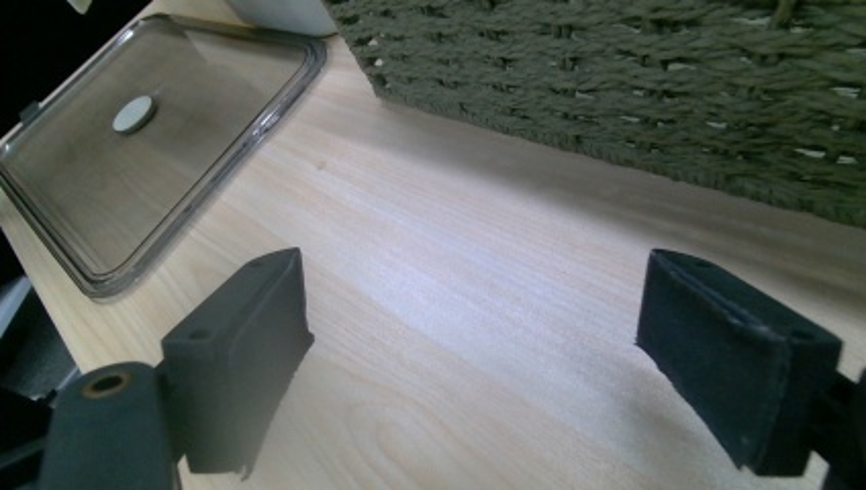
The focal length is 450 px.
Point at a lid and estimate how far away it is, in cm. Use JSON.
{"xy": [115, 162], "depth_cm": 31.3}
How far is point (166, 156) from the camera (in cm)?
29.1
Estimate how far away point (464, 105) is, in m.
0.192
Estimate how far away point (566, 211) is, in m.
0.163
